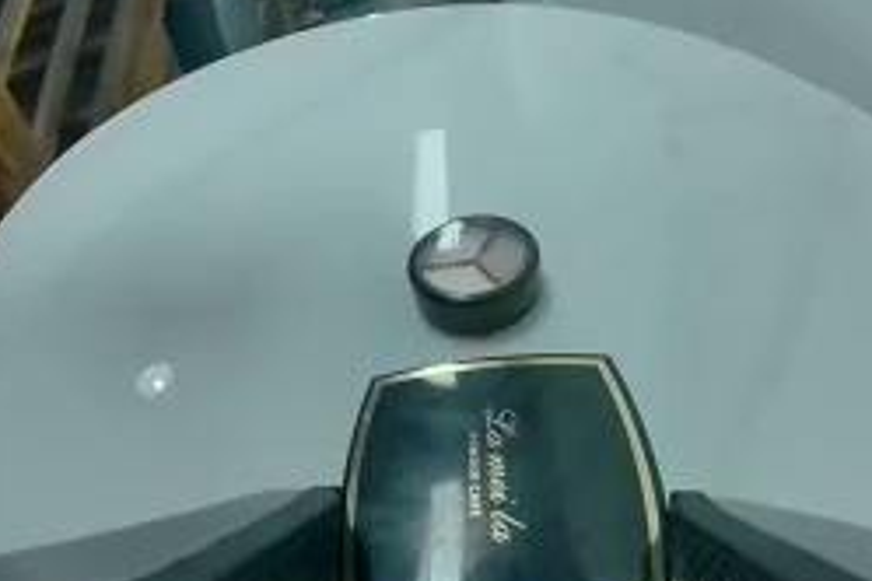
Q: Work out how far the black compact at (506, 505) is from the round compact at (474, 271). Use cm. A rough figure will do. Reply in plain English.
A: A straight line from the black compact at (506, 505) to the round compact at (474, 271) would be 10 centimetres long.
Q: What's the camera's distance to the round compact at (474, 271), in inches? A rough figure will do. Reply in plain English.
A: Seen from the camera, the round compact at (474, 271) lies at a depth of 7 inches.
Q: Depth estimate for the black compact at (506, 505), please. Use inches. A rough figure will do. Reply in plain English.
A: Seen from the camera, the black compact at (506, 505) lies at a depth of 4 inches.
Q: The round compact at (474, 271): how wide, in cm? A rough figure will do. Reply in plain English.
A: The width of the round compact at (474, 271) is 5 centimetres.
